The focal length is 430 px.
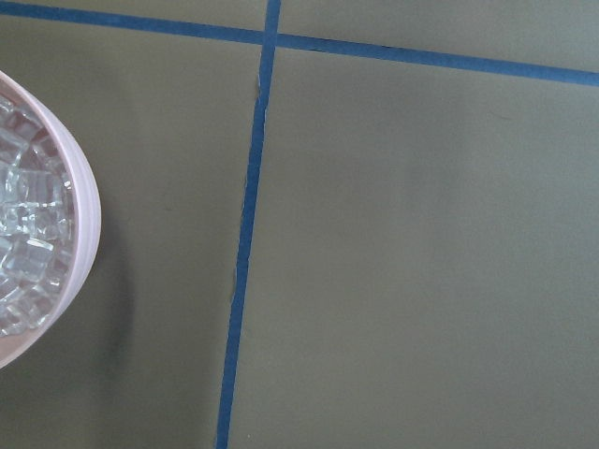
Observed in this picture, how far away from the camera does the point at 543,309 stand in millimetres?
343

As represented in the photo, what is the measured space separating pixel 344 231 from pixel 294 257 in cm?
4.5

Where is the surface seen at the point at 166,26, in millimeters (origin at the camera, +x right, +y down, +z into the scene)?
(-103, -150, 330)

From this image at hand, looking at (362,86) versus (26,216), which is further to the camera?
(362,86)

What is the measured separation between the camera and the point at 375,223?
33.9 centimetres

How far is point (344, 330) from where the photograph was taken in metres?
0.344

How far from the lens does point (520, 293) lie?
34.2 cm

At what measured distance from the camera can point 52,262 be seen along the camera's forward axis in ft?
0.924

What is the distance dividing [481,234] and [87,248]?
282 millimetres

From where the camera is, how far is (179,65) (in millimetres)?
332

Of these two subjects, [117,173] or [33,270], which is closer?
[33,270]

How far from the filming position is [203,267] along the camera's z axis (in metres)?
0.341

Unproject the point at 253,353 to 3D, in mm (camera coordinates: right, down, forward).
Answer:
(-38, 104, 345)

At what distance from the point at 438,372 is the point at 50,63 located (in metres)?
0.388

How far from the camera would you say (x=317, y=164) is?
33.6cm

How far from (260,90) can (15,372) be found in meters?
0.298

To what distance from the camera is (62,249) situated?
0.284 m

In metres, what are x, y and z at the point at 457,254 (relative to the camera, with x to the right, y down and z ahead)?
(0.123, 0.025, 0.340)

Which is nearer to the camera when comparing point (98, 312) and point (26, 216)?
point (26, 216)

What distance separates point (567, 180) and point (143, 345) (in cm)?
35.8

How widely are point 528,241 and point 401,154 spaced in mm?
121
